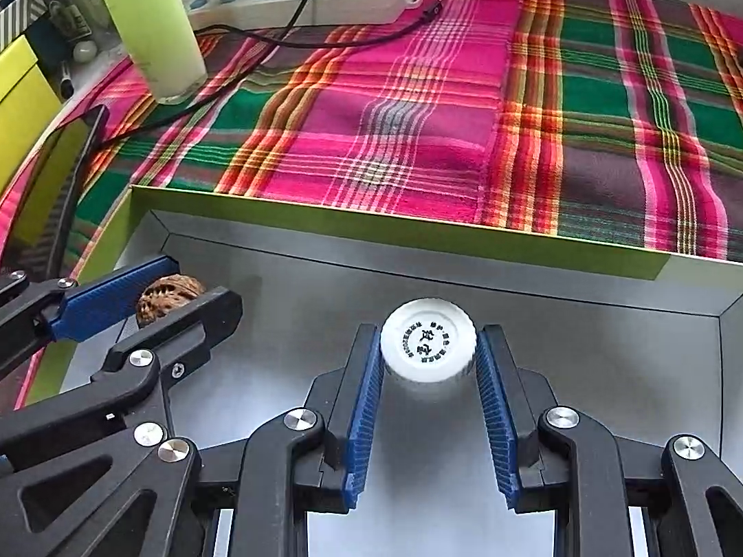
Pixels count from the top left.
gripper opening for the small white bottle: 2.6 cm
